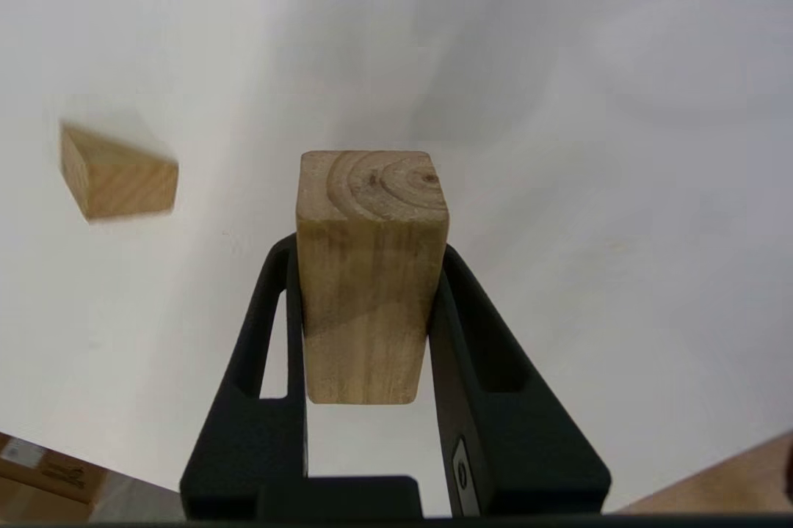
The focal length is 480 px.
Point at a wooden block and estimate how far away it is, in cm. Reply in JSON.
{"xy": [371, 199], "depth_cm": 9.2}
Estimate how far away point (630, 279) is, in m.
0.20
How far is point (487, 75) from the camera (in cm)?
16.0
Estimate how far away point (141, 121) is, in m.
0.19
